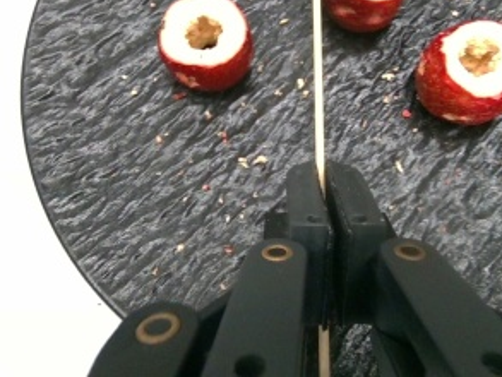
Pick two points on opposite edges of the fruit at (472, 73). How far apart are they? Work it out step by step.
True size ≈ 3.0 cm
Edges: (472, 21), (472, 124)
Size in the image = 124 - 21 = 103 px
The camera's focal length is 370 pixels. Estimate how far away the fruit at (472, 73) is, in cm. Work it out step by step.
Depth = focal length * true size / size in the image = 370 * 3.0 / 103 = 10.8 cm
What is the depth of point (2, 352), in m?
0.119
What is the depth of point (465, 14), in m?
0.131
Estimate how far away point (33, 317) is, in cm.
12.1
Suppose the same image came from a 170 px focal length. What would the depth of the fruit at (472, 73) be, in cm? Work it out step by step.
Depth = focal length * true size / size in the image = 170 * 3.0 / 103 = 5.0 cm
